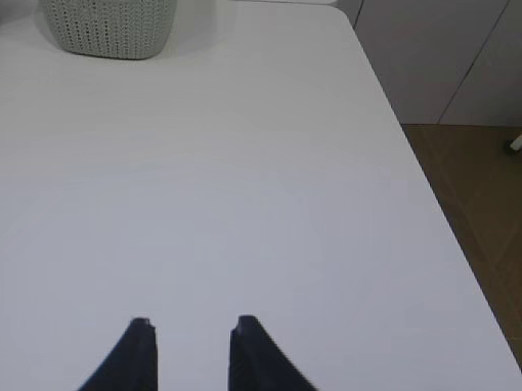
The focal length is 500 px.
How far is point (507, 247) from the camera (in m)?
1.343
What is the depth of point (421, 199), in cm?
47.0
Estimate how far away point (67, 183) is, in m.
0.446
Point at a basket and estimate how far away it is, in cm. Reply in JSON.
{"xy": [129, 30], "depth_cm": 53.4}
